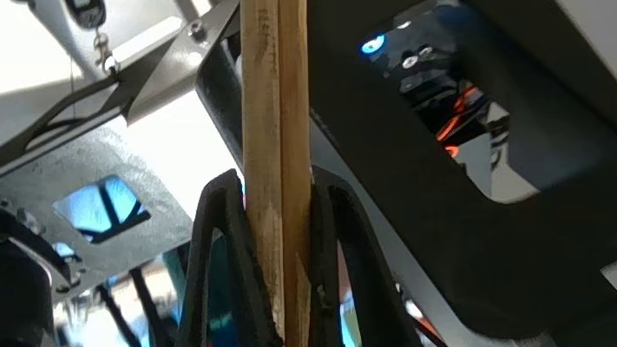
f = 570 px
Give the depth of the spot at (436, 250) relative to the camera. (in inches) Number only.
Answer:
9.5
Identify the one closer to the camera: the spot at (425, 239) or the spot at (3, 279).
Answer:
spot at (425, 239)
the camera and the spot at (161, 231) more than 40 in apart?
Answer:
nope
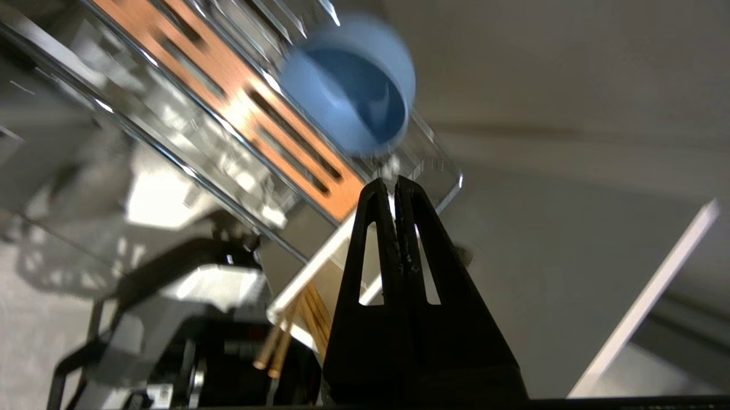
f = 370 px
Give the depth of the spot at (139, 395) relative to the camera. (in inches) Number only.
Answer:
24.6
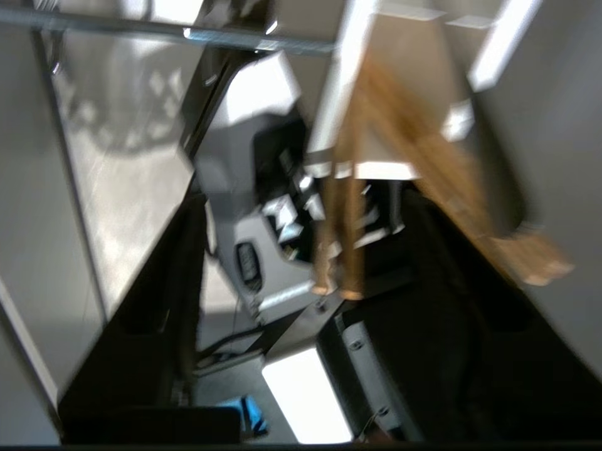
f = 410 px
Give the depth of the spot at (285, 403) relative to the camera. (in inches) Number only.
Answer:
14.7
